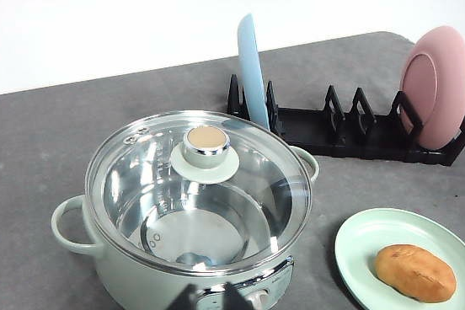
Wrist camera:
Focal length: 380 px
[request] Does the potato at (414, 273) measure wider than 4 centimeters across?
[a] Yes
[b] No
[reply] a
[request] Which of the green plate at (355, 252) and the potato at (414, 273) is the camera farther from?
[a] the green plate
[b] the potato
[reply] a
